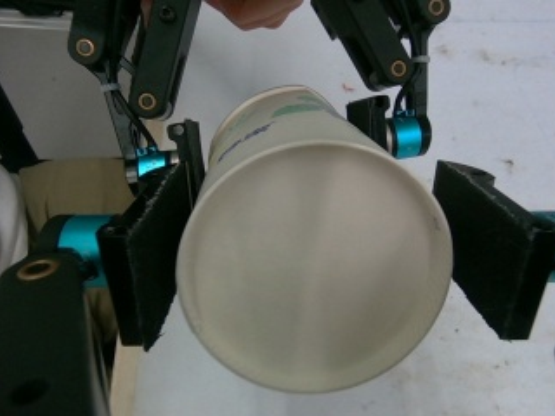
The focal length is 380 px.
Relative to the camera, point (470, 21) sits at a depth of 37 cm.
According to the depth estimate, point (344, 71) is 32 cm from the camera.
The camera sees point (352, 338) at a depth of 8 cm.
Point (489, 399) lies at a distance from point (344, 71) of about 26 cm.
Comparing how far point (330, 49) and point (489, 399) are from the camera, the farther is point (330, 49).
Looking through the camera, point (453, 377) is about 21 cm away.
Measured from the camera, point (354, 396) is 20 cm away.
